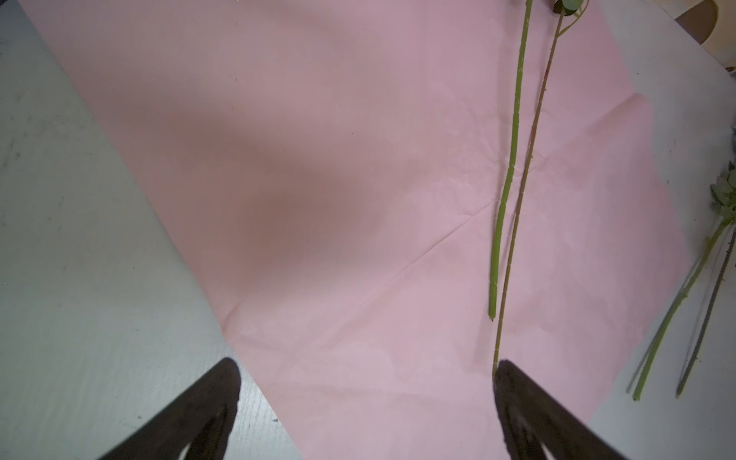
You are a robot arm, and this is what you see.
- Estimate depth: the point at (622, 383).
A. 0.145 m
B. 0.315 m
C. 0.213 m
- B.
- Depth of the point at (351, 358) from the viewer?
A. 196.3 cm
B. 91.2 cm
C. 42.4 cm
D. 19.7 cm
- D.
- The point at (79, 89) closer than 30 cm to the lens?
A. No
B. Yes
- B.
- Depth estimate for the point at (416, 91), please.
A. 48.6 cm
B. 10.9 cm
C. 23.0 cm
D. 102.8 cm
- C.
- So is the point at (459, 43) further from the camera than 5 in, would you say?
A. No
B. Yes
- B.
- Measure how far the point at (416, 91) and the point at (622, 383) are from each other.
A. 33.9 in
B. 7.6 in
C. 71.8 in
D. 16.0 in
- D.
